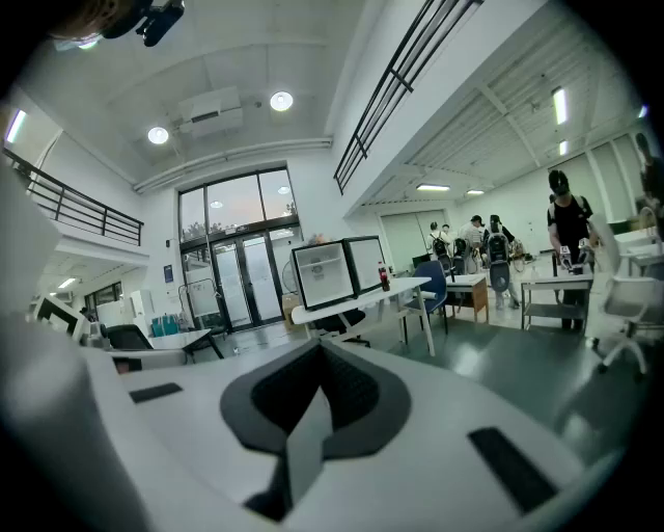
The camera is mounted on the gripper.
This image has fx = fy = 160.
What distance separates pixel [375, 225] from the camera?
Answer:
approximately 4.37m
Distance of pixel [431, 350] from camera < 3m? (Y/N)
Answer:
Y
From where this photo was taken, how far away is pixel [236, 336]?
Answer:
approximately 3.40m
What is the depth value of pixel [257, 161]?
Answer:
approximately 3.85m
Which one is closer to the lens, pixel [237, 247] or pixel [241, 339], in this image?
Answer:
pixel [241, 339]
